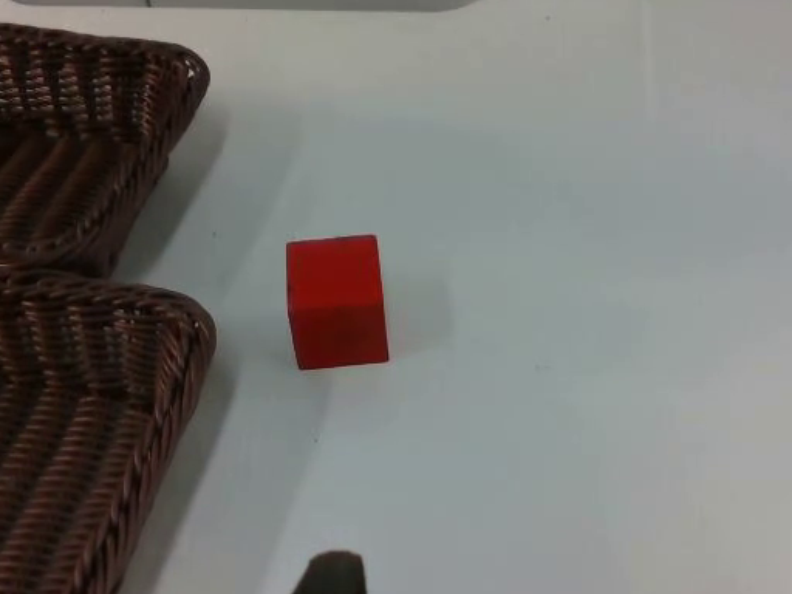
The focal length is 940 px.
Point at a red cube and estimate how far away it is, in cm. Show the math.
Position in the image: (334, 273)
Edges: (329, 238), (341, 366)
Span in the image = sqrt((341 - 329)^2 + (366 - 238)^2) = 129 px
Actual span ≈ 6.7 cm
Distance from the camera = focal length * actual span / span in the image = 940 * 6.7 / 129 = 48.8 cm
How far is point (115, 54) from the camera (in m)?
0.586
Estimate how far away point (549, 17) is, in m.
0.704
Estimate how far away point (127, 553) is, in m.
0.381
